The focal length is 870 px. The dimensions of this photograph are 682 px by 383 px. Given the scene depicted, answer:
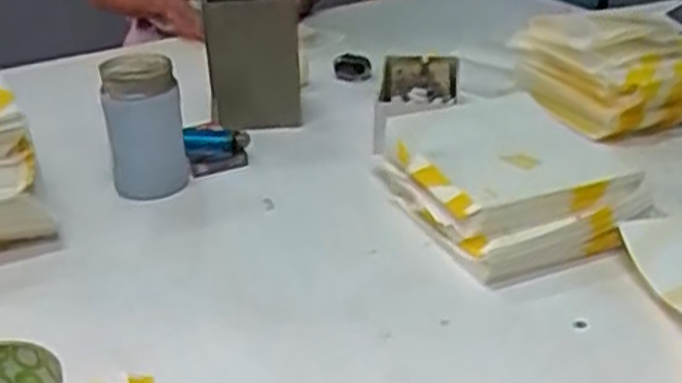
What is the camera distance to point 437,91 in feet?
3.492

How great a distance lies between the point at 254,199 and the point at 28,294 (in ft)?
0.778

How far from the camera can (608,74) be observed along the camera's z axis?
96.3 centimetres

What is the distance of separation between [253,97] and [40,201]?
0.297 meters

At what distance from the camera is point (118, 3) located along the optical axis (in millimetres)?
1687

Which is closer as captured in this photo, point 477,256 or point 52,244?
point 477,256

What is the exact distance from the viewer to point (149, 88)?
919 millimetres

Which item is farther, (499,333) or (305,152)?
(305,152)

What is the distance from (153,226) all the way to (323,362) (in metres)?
0.304

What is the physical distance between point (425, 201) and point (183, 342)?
0.886ft

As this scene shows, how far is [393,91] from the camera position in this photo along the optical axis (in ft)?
3.408

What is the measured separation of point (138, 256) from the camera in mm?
835

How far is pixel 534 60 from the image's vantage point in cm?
107.7

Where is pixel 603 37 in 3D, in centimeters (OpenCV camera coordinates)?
(28.6, -16.7, 97.9)

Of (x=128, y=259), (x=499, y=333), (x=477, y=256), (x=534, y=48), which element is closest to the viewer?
(x=499, y=333)

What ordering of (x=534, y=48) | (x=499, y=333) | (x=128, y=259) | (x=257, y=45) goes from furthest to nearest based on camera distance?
1. (x=534, y=48)
2. (x=257, y=45)
3. (x=128, y=259)
4. (x=499, y=333)

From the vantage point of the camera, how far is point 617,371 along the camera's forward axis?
630mm

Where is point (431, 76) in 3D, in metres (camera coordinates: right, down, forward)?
(0.110, -0.140, 1.075)

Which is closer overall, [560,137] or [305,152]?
[560,137]

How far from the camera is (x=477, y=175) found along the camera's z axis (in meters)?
0.846

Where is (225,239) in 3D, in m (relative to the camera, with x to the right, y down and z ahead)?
(-0.111, 0.046, 0.829)

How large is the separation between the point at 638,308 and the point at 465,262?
142 millimetres

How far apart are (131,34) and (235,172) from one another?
2.476 ft
